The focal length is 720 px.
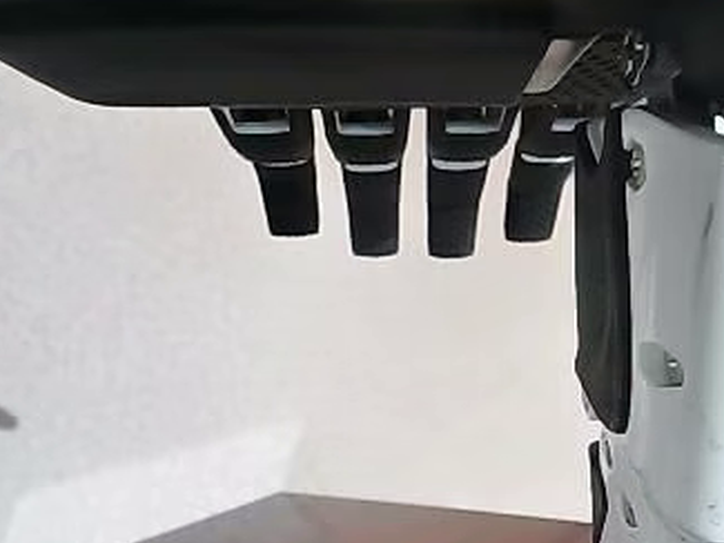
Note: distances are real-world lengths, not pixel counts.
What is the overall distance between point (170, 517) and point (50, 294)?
20.5 centimetres

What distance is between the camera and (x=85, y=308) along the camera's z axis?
60.0 centimetres

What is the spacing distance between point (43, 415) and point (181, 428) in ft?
0.375

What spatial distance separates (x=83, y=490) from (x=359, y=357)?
1.057ft

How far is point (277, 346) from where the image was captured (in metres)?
0.723

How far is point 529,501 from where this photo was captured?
3.161 ft

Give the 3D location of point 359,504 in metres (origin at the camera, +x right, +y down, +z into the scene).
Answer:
(-0.001, 0.200, 0.611)

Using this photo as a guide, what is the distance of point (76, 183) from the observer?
0.620m

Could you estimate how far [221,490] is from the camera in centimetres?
64.4

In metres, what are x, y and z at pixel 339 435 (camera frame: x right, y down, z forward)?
(-0.023, 0.172, 0.752)

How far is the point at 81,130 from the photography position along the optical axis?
634 mm

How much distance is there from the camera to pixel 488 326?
989mm

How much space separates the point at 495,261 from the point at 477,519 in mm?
565

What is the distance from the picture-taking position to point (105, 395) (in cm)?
59.4

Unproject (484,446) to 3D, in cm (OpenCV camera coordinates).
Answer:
(16.0, 22.8, 92.0)

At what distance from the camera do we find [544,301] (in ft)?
3.646
